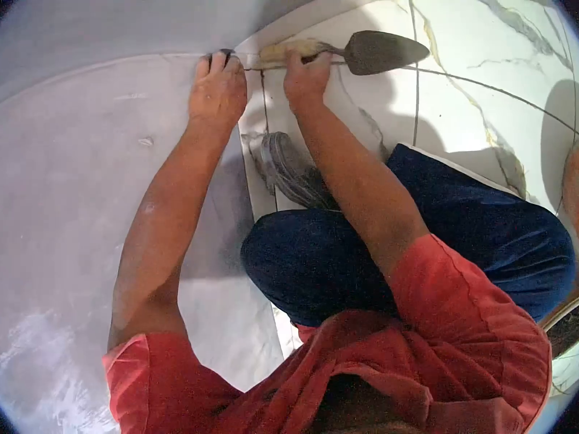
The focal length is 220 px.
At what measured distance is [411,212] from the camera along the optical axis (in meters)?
0.27

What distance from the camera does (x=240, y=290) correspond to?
19.58 inches

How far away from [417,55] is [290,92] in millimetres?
206

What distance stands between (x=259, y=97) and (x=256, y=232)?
0.915 ft

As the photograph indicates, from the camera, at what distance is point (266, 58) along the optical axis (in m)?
0.35

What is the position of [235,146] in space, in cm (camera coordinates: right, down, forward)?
(-10.1, -13.2, 39.5)

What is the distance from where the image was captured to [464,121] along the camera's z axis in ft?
0.90

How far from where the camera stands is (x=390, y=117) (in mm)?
344

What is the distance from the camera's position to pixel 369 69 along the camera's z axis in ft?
0.84

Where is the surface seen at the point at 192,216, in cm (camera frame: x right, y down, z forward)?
(-11.4, 0.0, 24.5)

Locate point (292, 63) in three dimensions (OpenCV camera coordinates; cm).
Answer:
(0.6, -25.0, 30.2)

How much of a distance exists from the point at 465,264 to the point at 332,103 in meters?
0.35

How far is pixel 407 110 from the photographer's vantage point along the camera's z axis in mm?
321

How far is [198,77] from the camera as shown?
0.843ft

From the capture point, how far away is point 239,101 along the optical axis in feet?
0.98
